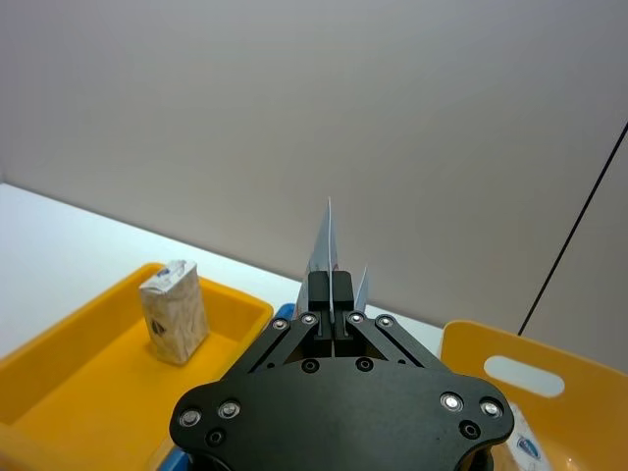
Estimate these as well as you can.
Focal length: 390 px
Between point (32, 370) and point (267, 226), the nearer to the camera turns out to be point (32, 370).
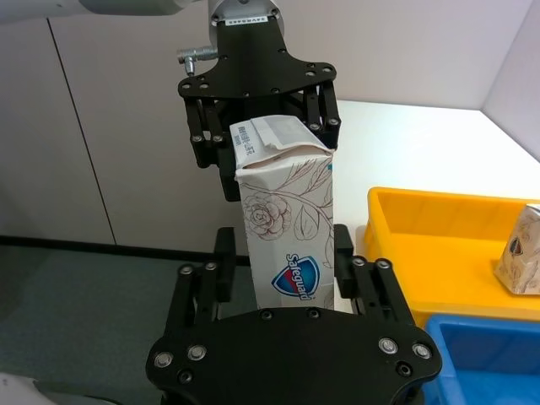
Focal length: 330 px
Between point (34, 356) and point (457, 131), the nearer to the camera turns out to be point (457, 131).
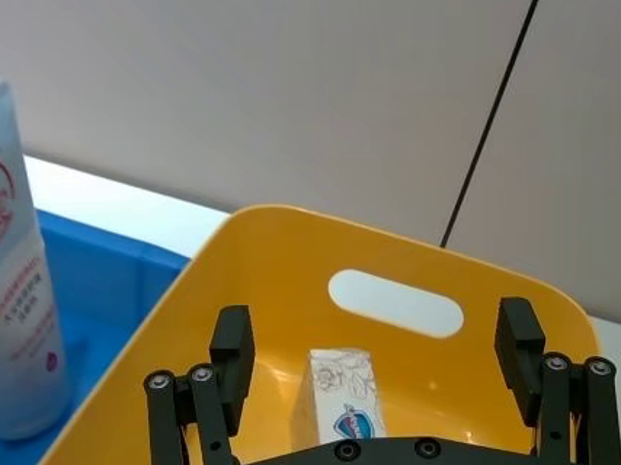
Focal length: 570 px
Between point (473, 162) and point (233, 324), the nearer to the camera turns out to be point (233, 324).
